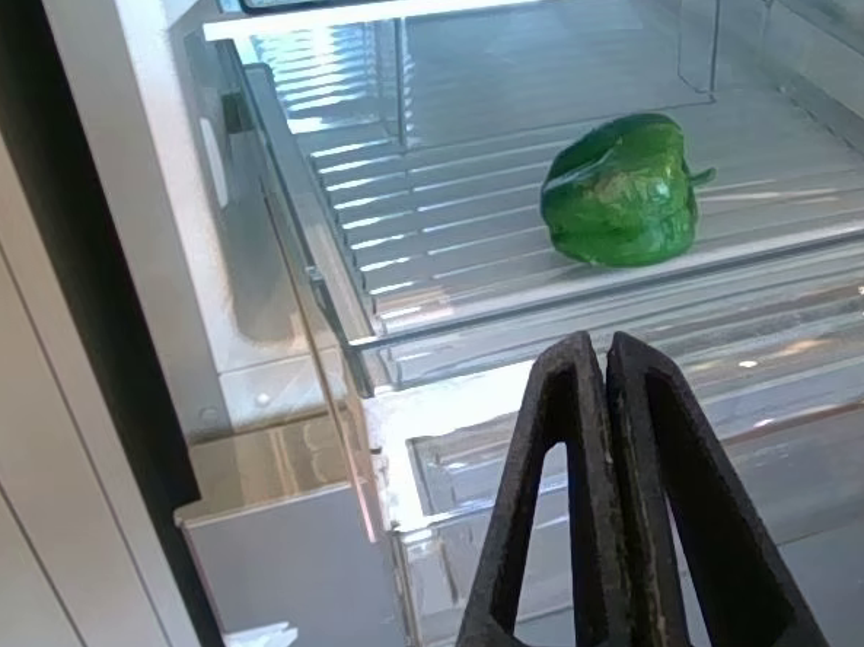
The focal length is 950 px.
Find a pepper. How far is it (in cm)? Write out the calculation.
Position in the image: (619, 181)
Opposite edges: (602, 264), (648, 113)
Span in the image = sqrt((648 - 602)^2 + (264 - 113)^2) = 158 px
Actual span ≈ 8.5 cm
Depth = focal length * actual span / span in the image = 950 * 8.5 / 158 = 51.1 cm
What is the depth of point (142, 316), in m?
0.532
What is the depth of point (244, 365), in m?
0.529
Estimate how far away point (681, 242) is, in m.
0.528
